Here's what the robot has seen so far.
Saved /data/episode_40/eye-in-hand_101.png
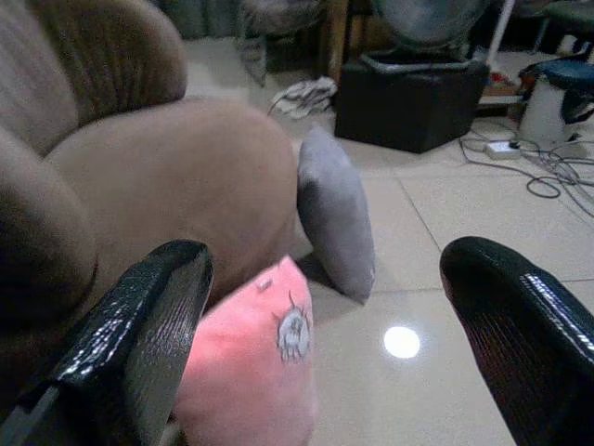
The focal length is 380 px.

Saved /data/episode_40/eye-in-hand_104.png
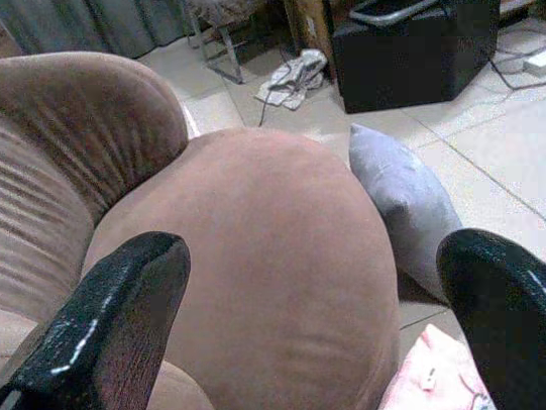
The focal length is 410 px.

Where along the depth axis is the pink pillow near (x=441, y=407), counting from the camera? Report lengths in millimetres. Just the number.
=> 433
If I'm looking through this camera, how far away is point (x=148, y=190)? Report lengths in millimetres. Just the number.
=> 849
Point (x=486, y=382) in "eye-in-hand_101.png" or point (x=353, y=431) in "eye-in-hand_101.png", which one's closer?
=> point (x=486, y=382) in "eye-in-hand_101.png"
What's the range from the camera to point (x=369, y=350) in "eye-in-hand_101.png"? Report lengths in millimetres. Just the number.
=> 843
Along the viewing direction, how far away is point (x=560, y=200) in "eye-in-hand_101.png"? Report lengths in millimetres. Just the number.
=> 1298
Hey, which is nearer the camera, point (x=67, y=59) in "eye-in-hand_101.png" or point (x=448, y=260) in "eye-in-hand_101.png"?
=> point (x=448, y=260) in "eye-in-hand_101.png"
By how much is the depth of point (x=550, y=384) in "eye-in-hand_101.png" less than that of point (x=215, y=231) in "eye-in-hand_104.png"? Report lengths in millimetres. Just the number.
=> 582
